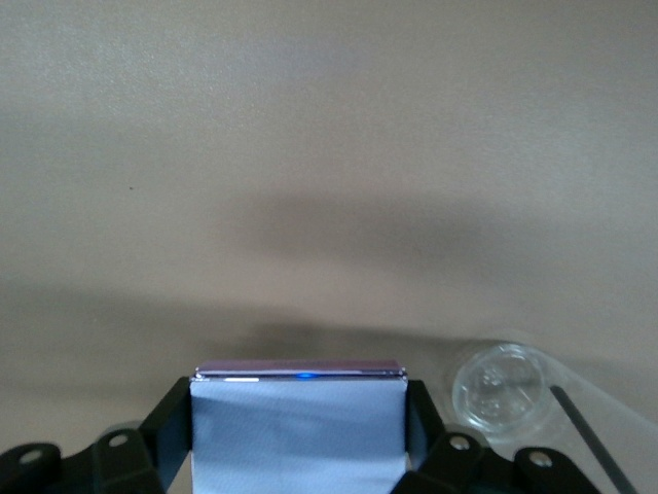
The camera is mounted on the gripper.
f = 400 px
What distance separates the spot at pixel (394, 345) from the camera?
about 216 millimeters
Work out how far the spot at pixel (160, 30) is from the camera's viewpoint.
about 169 millimeters
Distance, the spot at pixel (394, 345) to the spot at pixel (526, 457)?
about 117 millimeters
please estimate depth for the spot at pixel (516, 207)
about 205 millimeters
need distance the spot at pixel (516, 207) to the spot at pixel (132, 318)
about 204 millimeters
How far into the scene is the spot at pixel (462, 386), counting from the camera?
about 227 millimeters
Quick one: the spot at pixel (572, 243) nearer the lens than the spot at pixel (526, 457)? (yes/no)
no
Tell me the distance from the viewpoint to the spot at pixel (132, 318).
about 198 millimeters
